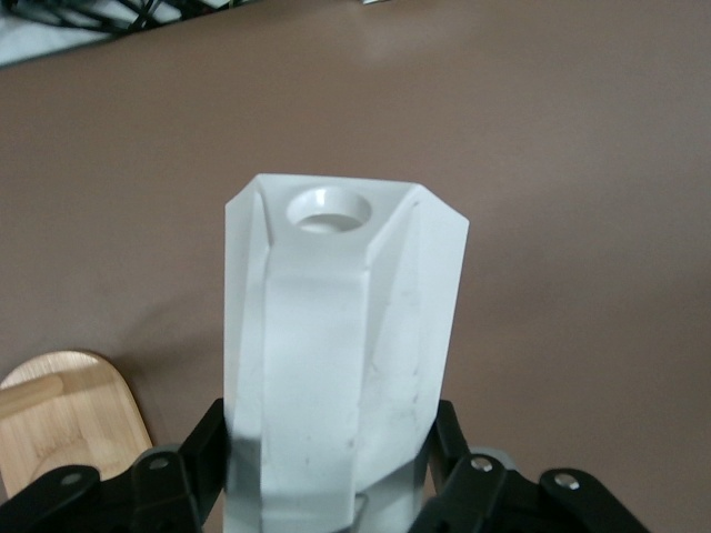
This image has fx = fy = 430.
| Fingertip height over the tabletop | 30.9 centimetres |
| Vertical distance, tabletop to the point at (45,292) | 0.0 centimetres |
